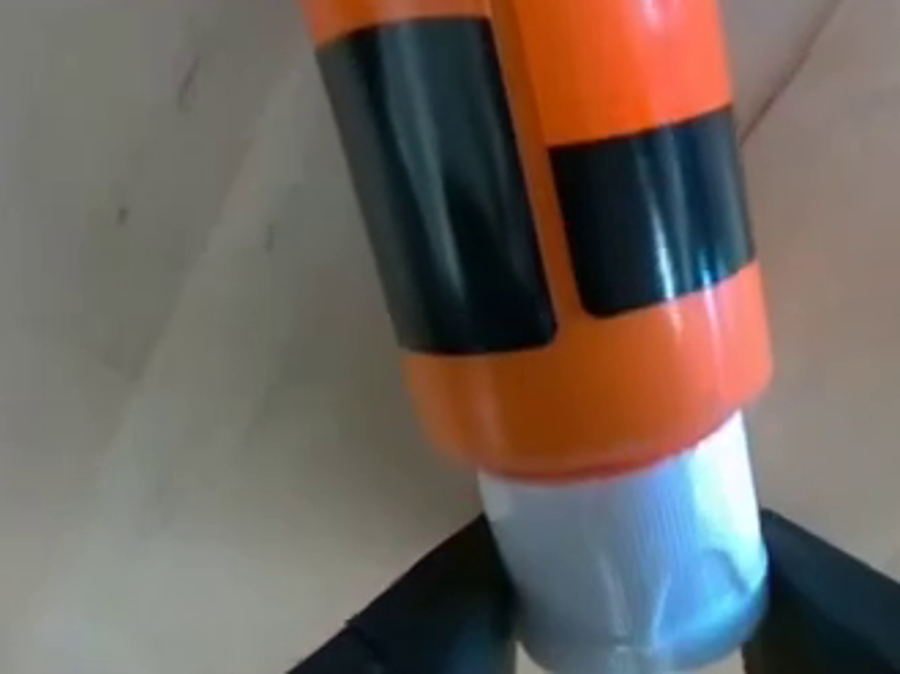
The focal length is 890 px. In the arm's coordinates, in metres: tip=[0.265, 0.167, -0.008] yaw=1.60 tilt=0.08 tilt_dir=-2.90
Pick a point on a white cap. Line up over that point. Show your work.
White cap: pixel (634, 547)
Where the gripper would land: (645, 553)
Error right in the image ≈ -0.003 m
Error up in the image ≈ 0.013 m
Image right, in the arm's axes = (cos(yaw), sin(yaw)) = (cos(1.60), sin(1.60)) = (-0.029, 1.000)
Image up, in the arm's axes = (-sin(yaw), cos(yaw)) = (-1.000, -0.029)
Move = error right × image right + error up × image up = -0.003 × (-0.029, 1.000) + 0.013 × (-1.000, -0.029) = (-0.013, -0.003) m
Target = tip + move = (0.265, 0.167) + (-0.013, -0.003) = (0.252, 0.164) m
Length of the move = √((-0.013)² + (-0.003)²) = 0.013 m
Lined up before moving (within 0.02 m)? 0.013 < 0.02, so yes
